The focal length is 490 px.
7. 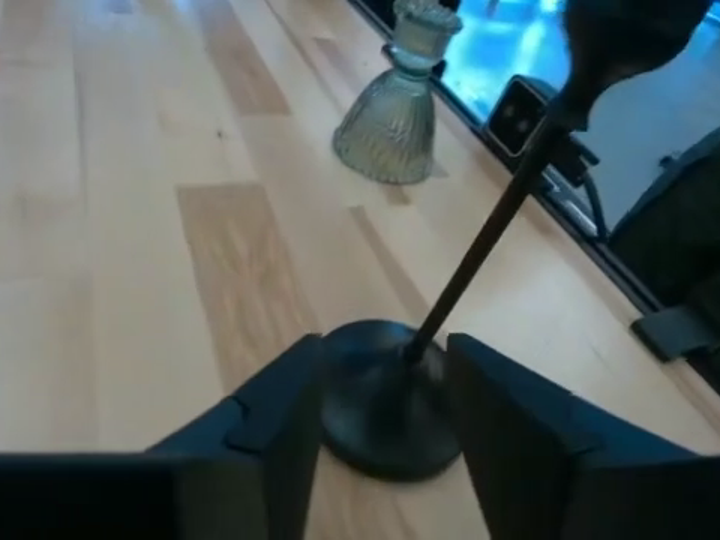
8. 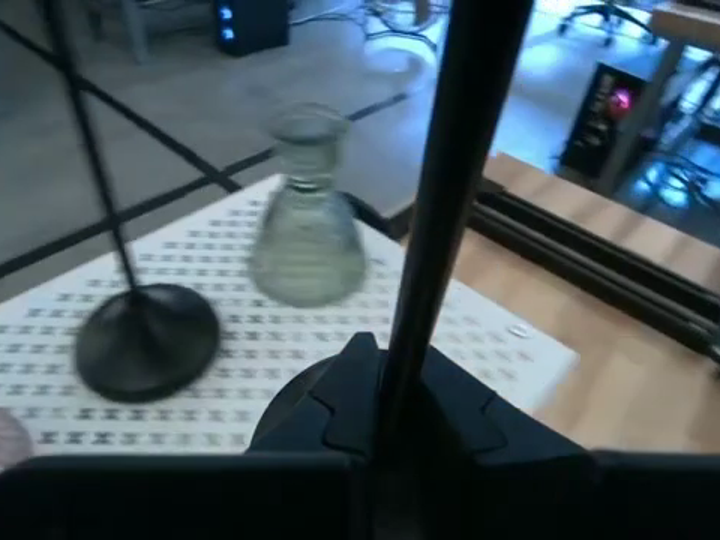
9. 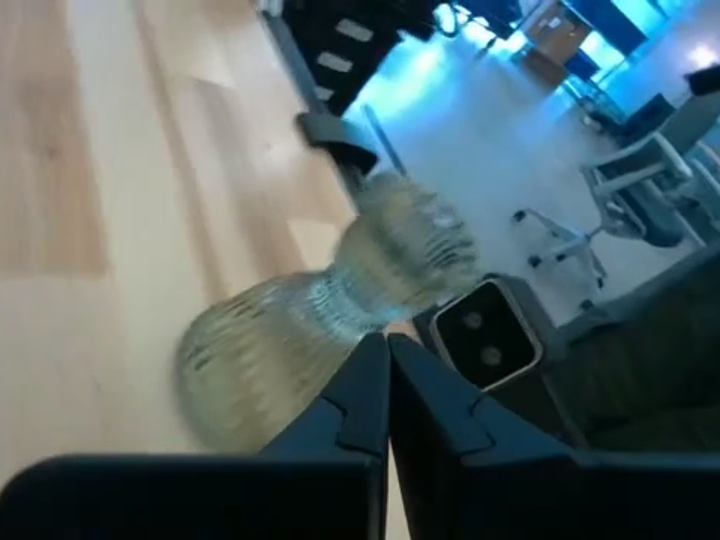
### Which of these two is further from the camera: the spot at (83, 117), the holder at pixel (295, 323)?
spot at (83, 117)

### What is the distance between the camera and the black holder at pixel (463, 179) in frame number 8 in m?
0.05

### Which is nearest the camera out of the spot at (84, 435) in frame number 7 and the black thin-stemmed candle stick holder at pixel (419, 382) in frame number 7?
spot at (84, 435) in frame number 7

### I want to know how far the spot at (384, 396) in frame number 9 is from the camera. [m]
0.08

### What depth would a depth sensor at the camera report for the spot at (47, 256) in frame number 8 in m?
1.75

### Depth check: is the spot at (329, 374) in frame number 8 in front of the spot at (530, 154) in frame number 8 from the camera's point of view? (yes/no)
Yes

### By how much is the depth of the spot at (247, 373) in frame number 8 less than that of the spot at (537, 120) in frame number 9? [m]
3.99

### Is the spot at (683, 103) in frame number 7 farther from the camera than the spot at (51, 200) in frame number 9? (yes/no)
Yes

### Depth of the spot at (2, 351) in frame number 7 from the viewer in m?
0.17

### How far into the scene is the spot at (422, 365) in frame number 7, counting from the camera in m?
0.19

